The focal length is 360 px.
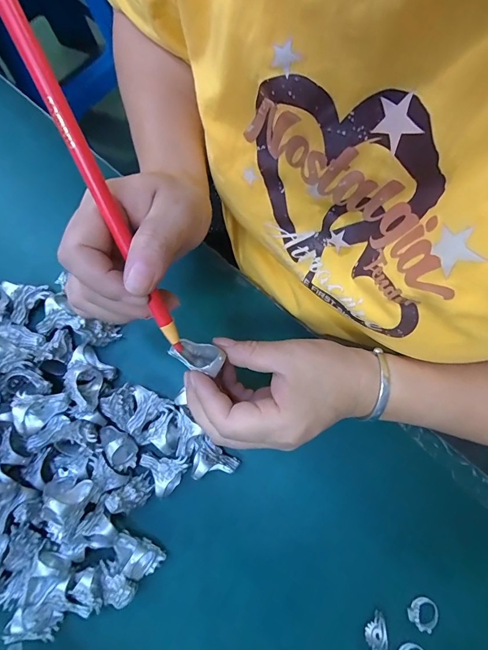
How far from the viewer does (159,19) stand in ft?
0.80

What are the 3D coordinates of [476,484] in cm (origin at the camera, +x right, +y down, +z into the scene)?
(19.2, 13.1, 27.8)

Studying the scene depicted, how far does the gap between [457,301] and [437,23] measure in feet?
0.34

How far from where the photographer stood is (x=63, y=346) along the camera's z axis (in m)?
0.30

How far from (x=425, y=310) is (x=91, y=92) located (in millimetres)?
1163

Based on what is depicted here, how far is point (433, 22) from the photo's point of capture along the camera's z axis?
12.3 centimetres

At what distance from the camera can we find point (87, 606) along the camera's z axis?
254 mm

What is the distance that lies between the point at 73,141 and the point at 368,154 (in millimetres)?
139

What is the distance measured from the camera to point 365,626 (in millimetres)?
253

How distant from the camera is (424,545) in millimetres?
271

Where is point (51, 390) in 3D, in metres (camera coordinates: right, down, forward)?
(-0.153, 0.053, 0.287)

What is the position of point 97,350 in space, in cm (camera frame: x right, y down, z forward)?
(-12.7, 2.3, 31.4)

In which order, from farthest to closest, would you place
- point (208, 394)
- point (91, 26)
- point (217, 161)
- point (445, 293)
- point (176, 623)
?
point (91, 26)
point (176, 623)
point (217, 161)
point (208, 394)
point (445, 293)

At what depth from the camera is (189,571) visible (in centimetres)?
27.5

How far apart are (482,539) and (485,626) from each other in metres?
0.06

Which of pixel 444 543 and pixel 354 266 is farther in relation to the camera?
pixel 444 543

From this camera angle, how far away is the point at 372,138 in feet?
0.56

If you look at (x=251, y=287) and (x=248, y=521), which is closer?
(x=248, y=521)

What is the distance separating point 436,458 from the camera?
0.28m

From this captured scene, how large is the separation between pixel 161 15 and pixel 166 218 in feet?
0.50

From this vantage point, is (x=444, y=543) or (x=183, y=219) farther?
(x=444, y=543)

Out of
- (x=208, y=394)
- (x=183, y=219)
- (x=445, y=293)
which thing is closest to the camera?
(x=445, y=293)

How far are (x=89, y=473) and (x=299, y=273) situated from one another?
0.717ft
